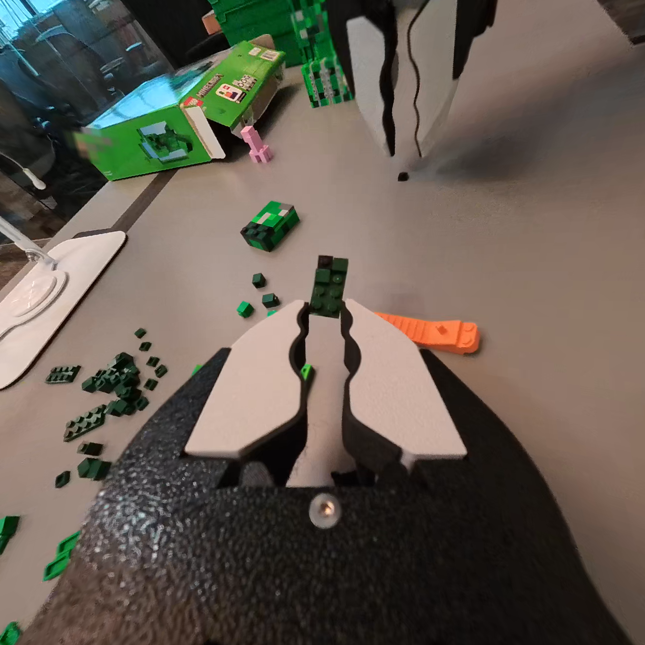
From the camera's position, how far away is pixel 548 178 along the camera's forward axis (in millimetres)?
203

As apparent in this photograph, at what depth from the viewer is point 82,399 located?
0.747ft

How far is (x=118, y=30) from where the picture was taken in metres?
2.777

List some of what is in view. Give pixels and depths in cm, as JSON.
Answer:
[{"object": "orange brick separator", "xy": [432, 335], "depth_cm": 15.8}, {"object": "green box", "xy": [153, 139], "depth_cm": 41.0}, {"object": "dark green lego assembly", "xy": [329, 288], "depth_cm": 14.1}, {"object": "grey table", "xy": [523, 244], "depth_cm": 18.0}, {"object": "tall green built model", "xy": [324, 70], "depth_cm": 36.4}]

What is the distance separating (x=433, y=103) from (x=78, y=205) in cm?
331.9

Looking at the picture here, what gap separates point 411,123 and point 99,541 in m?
0.391

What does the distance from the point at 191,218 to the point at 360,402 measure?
35.5 cm

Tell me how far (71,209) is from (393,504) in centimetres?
343.2

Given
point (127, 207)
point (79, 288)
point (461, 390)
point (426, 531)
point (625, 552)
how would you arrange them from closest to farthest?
point (426, 531) < point (461, 390) < point (625, 552) < point (79, 288) < point (127, 207)

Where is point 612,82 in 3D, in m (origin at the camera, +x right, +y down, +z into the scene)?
(0.255, -0.211, 0.238)

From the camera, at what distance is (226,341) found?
0.214m

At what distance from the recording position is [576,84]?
25.1 cm

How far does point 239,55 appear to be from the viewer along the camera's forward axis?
1.401 ft

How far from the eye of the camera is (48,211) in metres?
2.621

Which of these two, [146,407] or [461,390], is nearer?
[461,390]

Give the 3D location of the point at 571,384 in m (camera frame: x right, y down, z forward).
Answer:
(0.121, 0.030, 0.132)

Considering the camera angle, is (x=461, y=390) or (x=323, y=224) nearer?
(x=461, y=390)

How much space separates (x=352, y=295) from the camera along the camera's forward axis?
0.201m
